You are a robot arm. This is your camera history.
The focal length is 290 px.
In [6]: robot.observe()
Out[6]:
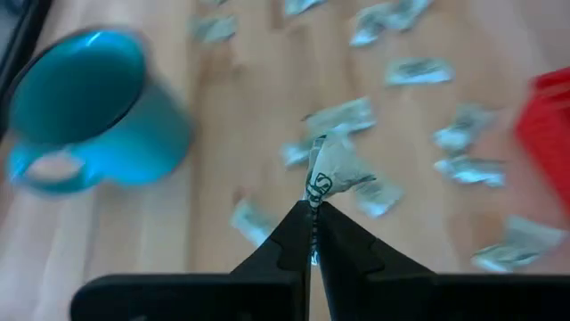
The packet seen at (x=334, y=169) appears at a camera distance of 11cm.
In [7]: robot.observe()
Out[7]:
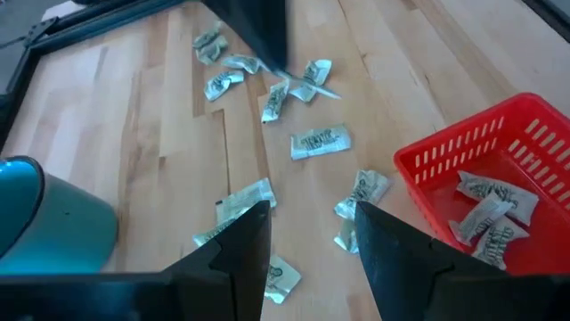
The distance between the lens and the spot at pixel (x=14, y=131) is 45cm.
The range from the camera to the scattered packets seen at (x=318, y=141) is 29cm.
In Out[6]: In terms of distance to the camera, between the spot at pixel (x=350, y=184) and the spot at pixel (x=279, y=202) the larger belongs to the spot at pixel (x=279, y=202).
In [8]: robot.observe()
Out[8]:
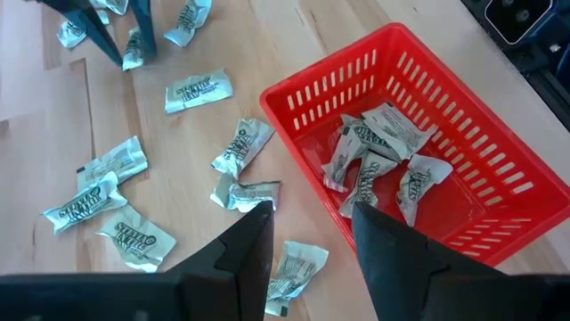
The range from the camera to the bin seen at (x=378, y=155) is 22cm.
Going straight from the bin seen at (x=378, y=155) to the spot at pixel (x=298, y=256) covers 9cm.
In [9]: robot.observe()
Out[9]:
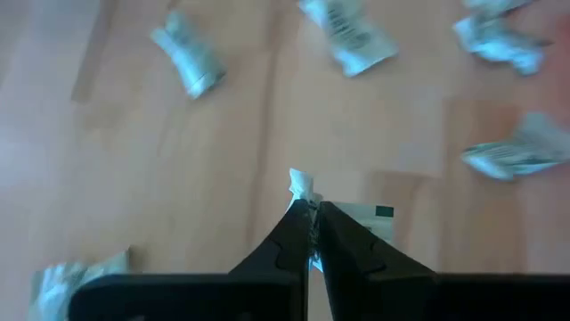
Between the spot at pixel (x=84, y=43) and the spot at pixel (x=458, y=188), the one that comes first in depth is the spot at pixel (x=458, y=188).
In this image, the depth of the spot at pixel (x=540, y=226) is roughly 15cm.
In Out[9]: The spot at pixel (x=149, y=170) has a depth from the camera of 16cm.
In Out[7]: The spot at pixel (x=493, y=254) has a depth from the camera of 20cm.
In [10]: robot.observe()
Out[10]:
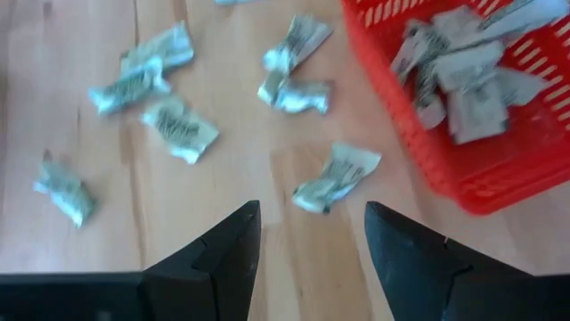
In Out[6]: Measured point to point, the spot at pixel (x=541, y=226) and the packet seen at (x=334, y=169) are 21cm apart.
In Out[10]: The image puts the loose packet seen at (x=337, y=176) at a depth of 18cm.
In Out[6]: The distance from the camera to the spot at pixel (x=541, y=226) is 21cm.
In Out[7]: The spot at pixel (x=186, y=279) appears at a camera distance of 4cm.
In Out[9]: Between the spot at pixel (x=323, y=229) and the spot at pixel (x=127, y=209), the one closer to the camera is the spot at pixel (x=323, y=229).
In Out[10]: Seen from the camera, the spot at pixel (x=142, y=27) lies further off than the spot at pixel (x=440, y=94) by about 6cm.
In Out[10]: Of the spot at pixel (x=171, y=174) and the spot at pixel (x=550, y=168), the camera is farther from the spot at pixel (x=171, y=174).
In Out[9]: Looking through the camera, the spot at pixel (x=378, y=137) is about 16cm away.
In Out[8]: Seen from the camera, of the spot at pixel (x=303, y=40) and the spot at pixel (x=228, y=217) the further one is the spot at pixel (x=303, y=40).
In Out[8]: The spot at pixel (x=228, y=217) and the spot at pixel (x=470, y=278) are 19cm apart.
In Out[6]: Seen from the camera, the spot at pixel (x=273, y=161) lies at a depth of 27cm.
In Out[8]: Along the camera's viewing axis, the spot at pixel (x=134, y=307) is 4cm out.
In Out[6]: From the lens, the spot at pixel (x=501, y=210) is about 23cm away.
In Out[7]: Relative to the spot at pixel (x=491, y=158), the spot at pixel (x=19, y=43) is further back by 33cm.
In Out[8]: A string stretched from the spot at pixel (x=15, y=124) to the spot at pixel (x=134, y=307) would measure 33cm.
